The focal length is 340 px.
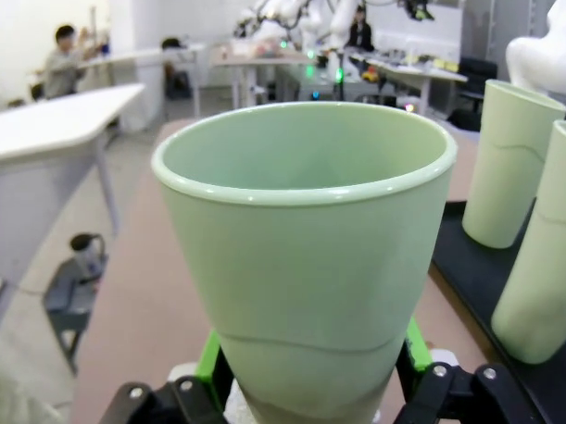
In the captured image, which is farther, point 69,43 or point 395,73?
point 69,43

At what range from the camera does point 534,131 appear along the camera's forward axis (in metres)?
0.23

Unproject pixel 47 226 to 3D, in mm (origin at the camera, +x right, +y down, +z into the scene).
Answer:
(-1493, 85, 1785)

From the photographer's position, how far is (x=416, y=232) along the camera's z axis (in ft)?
0.22

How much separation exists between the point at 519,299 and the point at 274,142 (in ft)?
0.62

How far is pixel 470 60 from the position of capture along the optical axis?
8.816 feet

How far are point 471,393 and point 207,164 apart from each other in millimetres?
113

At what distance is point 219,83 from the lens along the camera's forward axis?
4.27m

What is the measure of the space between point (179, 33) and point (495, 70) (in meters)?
3.86

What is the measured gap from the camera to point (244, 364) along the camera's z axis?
0.09m

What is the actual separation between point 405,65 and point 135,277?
85.82 inches

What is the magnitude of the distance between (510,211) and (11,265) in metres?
2.10

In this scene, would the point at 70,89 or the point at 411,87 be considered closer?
the point at 411,87

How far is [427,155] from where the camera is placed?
0.313 feet

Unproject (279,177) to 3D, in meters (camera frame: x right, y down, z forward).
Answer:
(-0.001, -0.013, 0.130)

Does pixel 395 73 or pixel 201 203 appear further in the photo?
pixel 395 73

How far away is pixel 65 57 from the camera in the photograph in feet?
7.63

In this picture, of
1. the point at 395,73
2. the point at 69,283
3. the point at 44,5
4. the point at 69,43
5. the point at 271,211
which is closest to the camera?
the point at 271,211

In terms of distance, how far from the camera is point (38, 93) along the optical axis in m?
2.42

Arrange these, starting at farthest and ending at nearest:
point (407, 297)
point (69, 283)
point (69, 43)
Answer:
1. point (69, 43)
2. point (69, 283)
3. point (407, 297)

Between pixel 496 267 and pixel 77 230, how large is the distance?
2.06 meters

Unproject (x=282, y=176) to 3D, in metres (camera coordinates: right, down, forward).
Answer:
(0.000, -0.014, 0.130)

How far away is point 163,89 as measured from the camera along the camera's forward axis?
3.96 m
